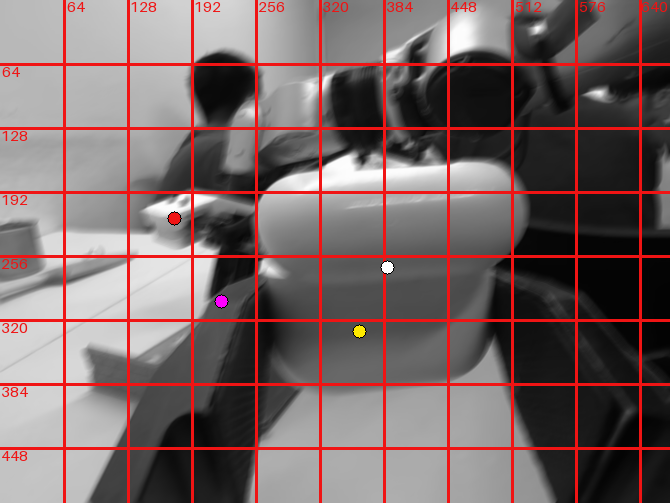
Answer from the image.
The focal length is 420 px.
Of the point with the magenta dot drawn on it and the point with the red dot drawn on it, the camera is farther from the point with the red dot drawn on it.
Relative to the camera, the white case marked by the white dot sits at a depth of 7.9 cm.
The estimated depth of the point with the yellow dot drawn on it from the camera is 8.9 cm.
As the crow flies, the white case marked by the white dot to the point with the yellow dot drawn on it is 1.8 cm.
